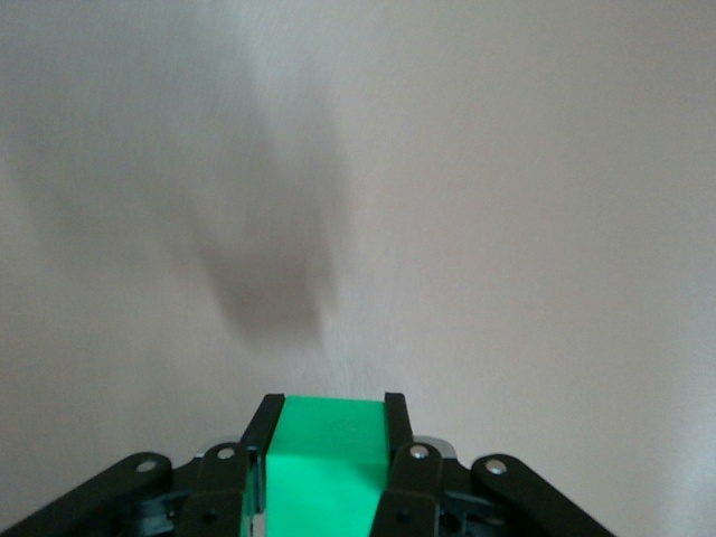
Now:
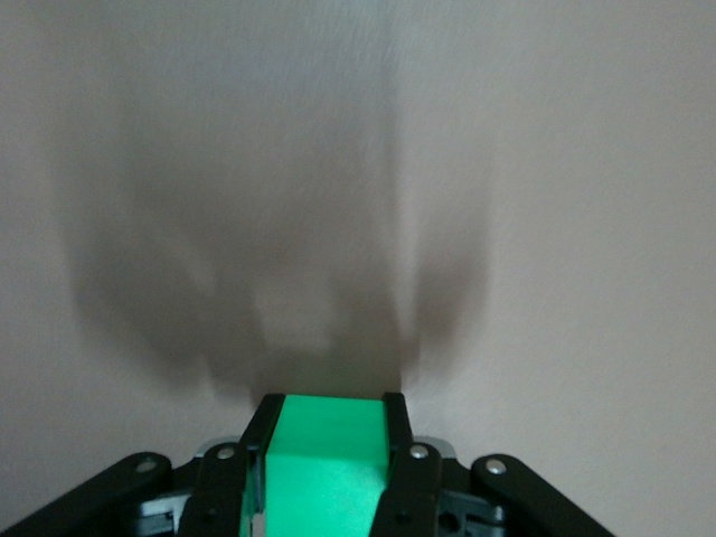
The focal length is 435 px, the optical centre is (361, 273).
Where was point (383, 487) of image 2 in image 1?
moved
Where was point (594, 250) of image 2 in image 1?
hidden
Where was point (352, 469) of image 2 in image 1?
moved
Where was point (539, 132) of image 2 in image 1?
hidden
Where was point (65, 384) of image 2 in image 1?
out of view
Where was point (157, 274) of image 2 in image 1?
out of view
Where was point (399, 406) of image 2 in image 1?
on the gripper
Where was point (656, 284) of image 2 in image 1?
hidden
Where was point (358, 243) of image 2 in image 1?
out of view
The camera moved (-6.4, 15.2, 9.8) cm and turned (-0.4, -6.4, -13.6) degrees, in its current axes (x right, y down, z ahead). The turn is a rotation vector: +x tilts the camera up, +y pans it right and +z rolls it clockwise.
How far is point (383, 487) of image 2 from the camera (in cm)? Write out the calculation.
In image 1: it moved, so can't triangulate
Depth ≈ 12.1 cm
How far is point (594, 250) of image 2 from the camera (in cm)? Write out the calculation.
In image 1: hidden, so can't triangulate
Depth ≈ 14.6 cm
